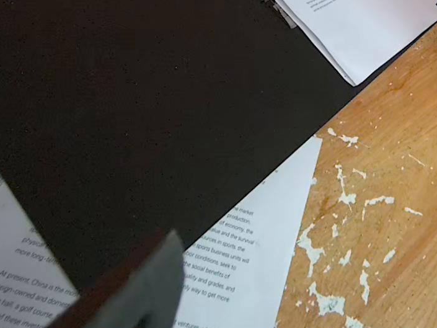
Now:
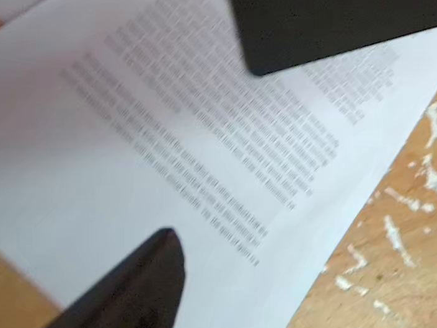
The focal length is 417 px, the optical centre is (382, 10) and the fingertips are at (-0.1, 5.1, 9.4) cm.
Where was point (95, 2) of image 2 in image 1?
out of view
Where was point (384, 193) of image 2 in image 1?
out of view
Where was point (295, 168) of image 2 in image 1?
out of view
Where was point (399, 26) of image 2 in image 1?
[246, 184]
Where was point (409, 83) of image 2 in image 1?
[271, 229]
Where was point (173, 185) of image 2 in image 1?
out of view
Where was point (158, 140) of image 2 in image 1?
out of view
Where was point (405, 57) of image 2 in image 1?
[260, 207]
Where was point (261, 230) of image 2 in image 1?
out of view
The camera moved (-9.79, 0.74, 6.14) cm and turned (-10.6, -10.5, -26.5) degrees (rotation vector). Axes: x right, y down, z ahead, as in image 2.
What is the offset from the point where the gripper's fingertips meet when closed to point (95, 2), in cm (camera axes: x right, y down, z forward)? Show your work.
Match in image 1: out of view, so can't triangulate
Depth ≈ 23.5 cm
Right of the camera = (x - centre x) × depth / focal length = (95 - 382) × 23.5 / 417 = -16.2 cm
Down from the camera = (y - centre y) × depth / focal length = (2 - 10) × 23.5 / 417 = -0.5 cm
From the fingertips = (right, down, depth) - fingertips = (-16.2, -0.5, 23.5) - (-0.1, 5.1, 9.4) = (-16.1, -5.6, 14.1) cm
Between the fingers? no
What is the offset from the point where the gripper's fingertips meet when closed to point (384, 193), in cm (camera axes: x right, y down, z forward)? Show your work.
Match in image 1: out of view, so can't triangulate
Depth ≈ 28.6 cm
Right of the camera ≈ 0.1 cm
Down from the camera ≈ 11.7 cm
From the fingertips = (right, down, depth) - fingertips = (0.1, 11.7, 28.6) - (-0.1, 5.1, 9.4) = (0.2, 6.6, 19.2) cm
Between the fingers? no
